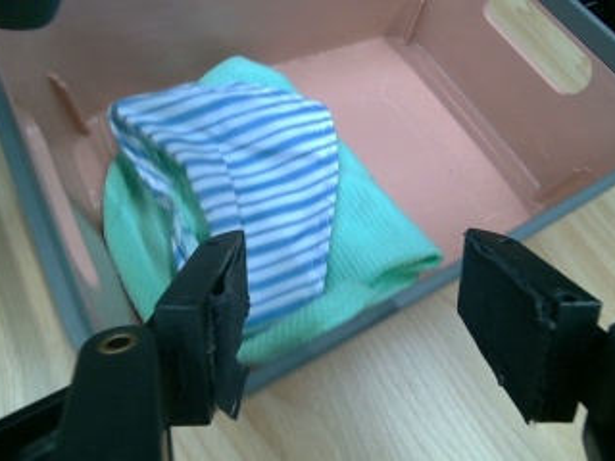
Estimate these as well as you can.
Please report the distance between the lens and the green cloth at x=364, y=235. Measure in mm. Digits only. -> 201
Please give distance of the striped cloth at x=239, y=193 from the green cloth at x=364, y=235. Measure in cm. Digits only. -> 6.4
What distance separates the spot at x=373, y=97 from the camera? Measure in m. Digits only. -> 0.282
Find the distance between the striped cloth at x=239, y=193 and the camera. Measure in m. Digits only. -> 0.204
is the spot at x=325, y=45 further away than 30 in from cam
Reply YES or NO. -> NO
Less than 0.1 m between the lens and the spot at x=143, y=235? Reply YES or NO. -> NO
